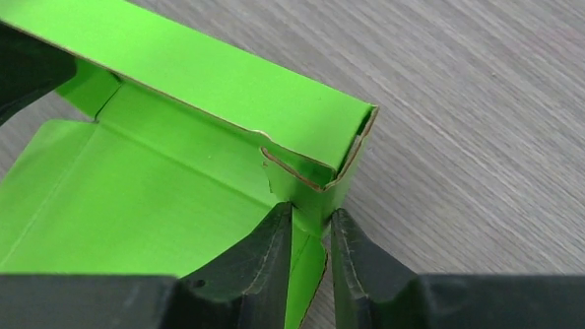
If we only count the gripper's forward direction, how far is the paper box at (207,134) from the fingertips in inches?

approximately 2 in

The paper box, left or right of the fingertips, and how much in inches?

left by 2 in

